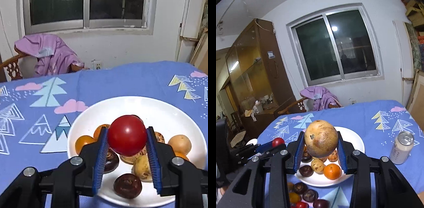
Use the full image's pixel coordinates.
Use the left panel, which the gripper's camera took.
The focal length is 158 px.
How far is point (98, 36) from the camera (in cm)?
124.1
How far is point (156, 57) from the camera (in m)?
1.50
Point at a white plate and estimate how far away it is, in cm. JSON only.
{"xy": [180, 113], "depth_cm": 34.0}
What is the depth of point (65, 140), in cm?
29.3
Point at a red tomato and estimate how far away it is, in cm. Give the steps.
Position in the image: (127, 134)
Edge pixels: (127, 114), (127, 156)
Size in pixels = 156 - 114 = 42 px
True size ≈ 3.1 cm
Depth = focal length · true size / size in pixels = 158 · 3.1 / 42 = 11.7 cm
